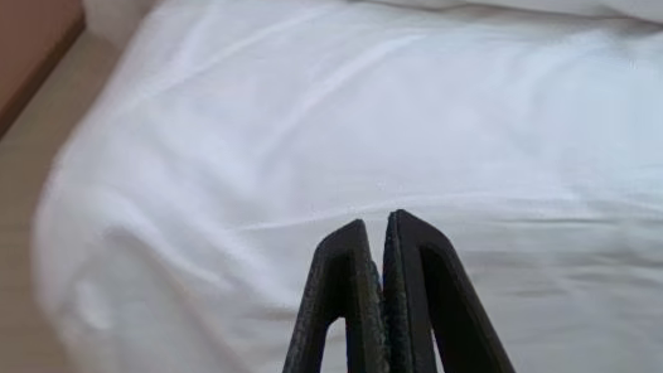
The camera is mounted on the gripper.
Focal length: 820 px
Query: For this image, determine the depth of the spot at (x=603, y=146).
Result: 45.9 cm.
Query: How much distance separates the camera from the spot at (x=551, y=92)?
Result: 49.3 cm.
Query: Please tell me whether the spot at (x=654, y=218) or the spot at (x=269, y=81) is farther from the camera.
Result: The spot at (x=269, y=81).
